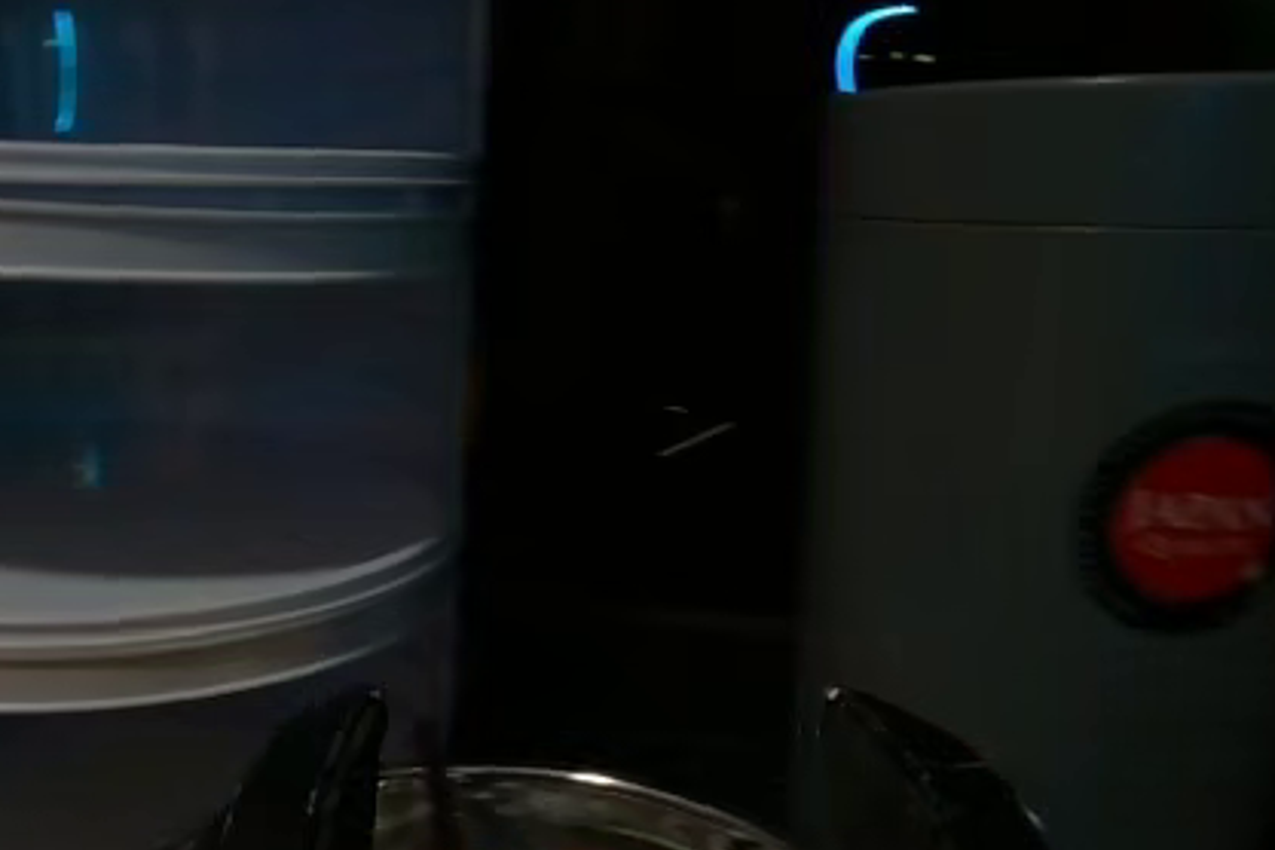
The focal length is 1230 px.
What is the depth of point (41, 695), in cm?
28.3
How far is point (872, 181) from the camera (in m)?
0.26
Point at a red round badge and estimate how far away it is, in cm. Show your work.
Position in the image: (1200, 509)
Edge pixels: (1197, 435), (1197, 606)
Apparent span = 606 - 435 = 171 px
Physical span ≈ 3.6 cm
Distance from the camera = focal length × physical span / apparent span = 1230 × 3.6 / 171 = 25.9 cm
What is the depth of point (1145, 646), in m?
0.26
